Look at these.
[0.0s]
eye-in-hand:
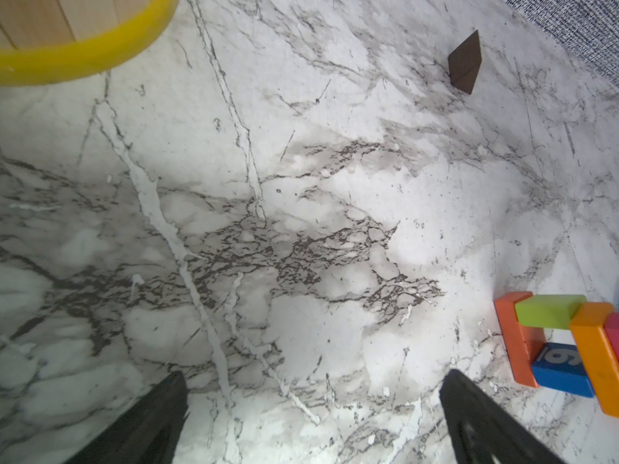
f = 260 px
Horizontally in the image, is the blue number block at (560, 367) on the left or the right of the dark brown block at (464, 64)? Right
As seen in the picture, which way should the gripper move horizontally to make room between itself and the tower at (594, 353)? Left
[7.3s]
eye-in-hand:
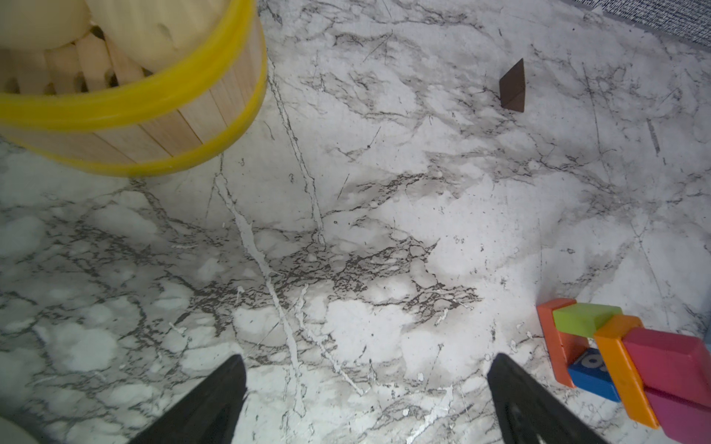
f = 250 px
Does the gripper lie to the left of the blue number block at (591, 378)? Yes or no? Yes
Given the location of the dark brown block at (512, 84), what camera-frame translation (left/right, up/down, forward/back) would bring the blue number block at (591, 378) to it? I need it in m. Left by 0.028m, up by 0.230m, forward by 0.052m
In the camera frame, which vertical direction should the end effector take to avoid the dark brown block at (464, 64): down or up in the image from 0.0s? Down
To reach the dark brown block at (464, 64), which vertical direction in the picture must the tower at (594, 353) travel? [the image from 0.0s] Up
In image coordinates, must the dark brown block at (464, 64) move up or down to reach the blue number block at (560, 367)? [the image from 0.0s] Down
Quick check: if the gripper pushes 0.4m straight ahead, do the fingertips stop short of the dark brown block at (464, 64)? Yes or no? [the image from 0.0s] No
